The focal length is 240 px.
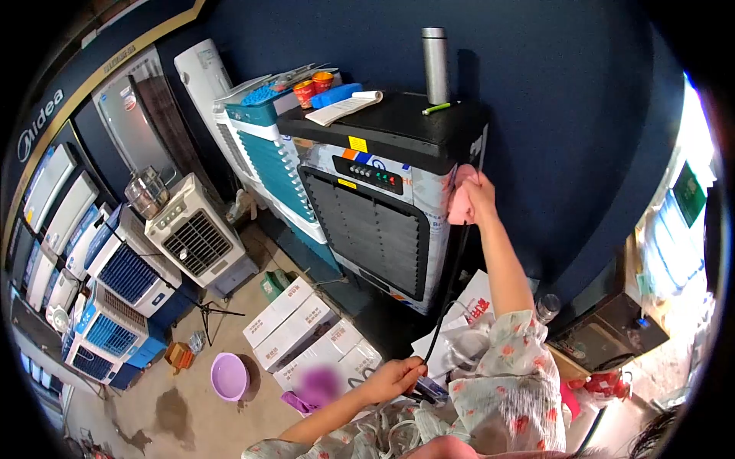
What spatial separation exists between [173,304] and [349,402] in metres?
2.034

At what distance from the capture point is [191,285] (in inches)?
69.37

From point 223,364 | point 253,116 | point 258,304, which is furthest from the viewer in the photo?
point 258,304

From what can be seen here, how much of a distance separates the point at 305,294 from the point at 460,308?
23.50 inches

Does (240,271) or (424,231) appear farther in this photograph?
(240,271)

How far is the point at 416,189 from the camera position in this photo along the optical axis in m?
0.508

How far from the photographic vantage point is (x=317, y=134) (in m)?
0.593

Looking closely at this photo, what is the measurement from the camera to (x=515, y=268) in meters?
0.342

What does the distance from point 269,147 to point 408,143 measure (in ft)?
2.290

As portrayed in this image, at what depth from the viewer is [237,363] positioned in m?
1.257

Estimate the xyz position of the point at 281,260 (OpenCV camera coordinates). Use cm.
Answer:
(-70.0, 17.5, 191.3)

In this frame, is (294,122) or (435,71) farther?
(294,122)

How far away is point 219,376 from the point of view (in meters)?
1.262

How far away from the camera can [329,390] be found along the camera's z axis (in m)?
0.668

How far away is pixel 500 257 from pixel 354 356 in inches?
23.14

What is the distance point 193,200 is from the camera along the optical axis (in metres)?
1.174

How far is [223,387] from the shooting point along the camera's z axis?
1212 mm

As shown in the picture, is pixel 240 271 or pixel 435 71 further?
pixel 240 271

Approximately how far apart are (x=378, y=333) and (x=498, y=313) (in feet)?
3.634

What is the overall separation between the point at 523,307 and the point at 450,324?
0.457 meters

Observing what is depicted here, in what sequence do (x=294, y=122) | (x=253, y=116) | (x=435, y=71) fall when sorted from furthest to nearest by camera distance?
(x=253, y=116) → (x=294, y=122) → (x=435, y=71)

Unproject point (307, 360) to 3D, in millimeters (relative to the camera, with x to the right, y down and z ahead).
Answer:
(-204, 433, 747)

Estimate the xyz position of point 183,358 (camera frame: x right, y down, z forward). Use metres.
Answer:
(-1.553, 1.019, 1.374)
